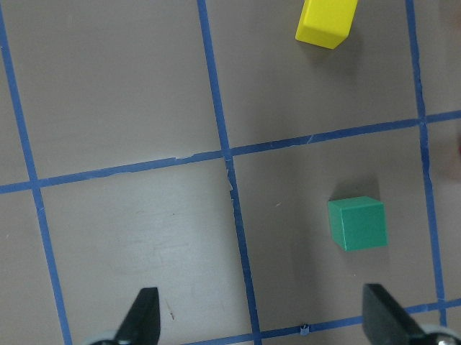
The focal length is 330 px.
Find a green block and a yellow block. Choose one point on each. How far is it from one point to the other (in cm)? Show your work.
Green block: pixel (358, 223), depth ~ 36.1 cm
Yellow block: pixel (325, 21), depth ~ 34.6 cm
Difference across the image ~ 21.6 cm
Depth difference = 36.1 - 34.6 = 1.5 cm
Straight-line distance = sqrt(difference across the image**2 + depth difference**2) = sqrt(21.6**2 + 1.5**2) = 21.7 cm
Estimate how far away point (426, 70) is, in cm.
39.9
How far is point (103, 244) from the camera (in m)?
0.413
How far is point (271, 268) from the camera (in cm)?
41.8
